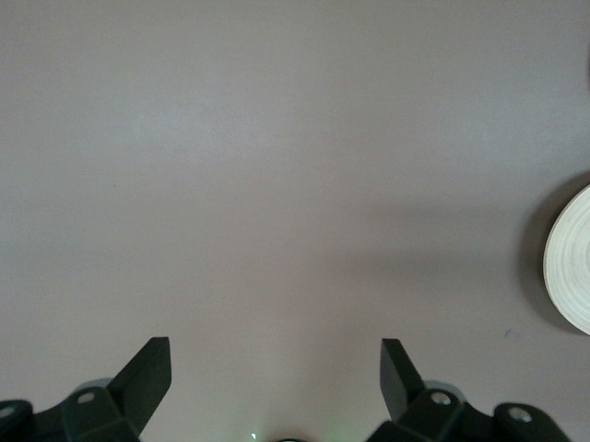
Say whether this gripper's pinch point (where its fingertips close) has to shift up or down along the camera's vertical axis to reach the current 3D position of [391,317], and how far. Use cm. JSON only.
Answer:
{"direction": "down", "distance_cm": 10.6}

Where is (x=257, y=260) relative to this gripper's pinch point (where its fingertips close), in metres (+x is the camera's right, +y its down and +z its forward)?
(-0.062, 0.001, 0.475)

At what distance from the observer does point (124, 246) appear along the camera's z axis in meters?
0.646

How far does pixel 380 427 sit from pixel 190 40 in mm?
638

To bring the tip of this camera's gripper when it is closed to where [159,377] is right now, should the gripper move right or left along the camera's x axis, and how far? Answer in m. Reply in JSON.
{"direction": "left", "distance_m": 0.044}

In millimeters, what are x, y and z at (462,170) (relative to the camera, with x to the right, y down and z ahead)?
(277, -91, 599)

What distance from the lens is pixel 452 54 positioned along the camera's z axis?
568mm

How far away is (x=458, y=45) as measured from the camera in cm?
56.6

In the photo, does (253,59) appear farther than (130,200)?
No

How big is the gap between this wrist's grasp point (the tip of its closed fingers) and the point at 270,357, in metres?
0.544

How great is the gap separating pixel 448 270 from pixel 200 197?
0.455 meters

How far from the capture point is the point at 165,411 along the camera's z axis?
703 mm

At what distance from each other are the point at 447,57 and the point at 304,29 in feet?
0.768

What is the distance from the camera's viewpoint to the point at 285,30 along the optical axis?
0.572m

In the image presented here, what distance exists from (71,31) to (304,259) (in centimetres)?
54.5

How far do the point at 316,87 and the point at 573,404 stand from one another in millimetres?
748

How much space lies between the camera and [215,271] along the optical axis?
64.7 cm

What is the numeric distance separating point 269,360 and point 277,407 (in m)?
0.101

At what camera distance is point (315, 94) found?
58.7cm

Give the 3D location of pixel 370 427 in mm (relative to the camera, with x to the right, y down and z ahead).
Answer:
(140, 395, 690)

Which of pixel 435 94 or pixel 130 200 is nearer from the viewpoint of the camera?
pixel 435 94

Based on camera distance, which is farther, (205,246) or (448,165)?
(205,246)

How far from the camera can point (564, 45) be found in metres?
0.560

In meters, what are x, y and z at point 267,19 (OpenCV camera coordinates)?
(-0.048, -0.330, 0.570)

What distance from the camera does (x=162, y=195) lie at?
62.7 centimetres
